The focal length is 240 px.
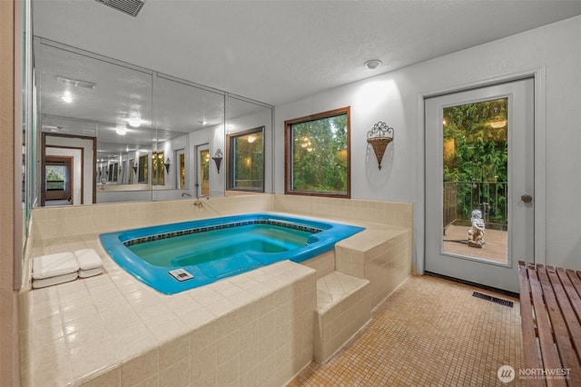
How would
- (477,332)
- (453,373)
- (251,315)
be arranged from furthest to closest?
(477,332), (453,373), (251,315)

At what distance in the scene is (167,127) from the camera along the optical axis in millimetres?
3816

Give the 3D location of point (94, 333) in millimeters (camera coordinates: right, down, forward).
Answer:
(-744, 534, 930)

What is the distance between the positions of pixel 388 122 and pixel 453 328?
224 centimetres

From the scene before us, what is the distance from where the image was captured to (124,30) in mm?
2195

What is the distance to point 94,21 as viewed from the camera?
2.06 metres

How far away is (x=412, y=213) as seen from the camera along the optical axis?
284 cm

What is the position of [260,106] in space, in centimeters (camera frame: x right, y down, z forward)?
(-53, -155, 436)

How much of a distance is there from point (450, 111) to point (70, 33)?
150 inches

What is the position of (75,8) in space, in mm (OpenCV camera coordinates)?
(-1677, -1443, 1908)

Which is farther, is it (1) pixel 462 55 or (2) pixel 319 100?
(2) pixel 319 100

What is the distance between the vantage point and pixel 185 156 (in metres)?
4.11

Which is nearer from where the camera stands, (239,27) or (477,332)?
(477,332)

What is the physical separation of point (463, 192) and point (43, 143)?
438 centimetres

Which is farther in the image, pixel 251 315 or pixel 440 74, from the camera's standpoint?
pixel 440 74

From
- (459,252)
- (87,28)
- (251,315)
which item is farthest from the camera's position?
(459,252)

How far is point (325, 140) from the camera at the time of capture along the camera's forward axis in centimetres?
383

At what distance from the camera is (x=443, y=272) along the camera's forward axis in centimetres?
272

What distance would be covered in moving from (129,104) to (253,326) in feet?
11.7

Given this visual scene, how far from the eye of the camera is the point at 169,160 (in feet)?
12.4

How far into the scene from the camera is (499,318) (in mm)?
1956

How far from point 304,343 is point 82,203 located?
2771 millimetres

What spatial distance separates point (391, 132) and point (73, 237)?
3625 mm
